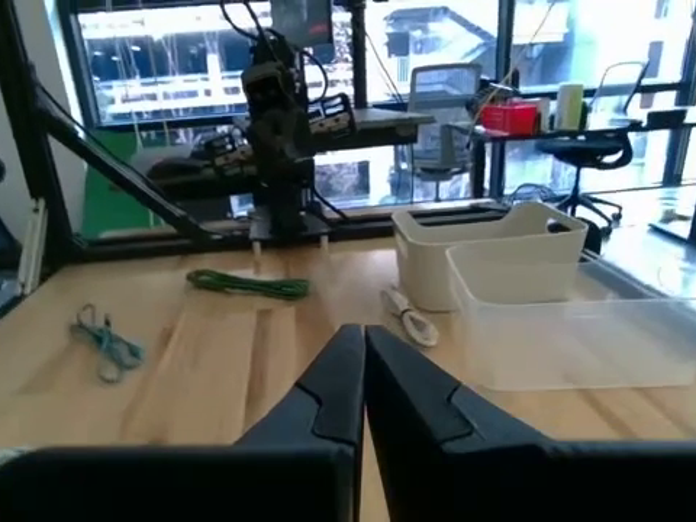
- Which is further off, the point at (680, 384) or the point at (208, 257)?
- The point at (208, 257) lies farther out.
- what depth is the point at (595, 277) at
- The point at (595, 277) sits about 20.1 in away.
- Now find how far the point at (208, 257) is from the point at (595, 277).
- roughly 20.7 in
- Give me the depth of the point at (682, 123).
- Its depth is about 95.0 in.
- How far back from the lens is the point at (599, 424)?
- 13.7 in or so.
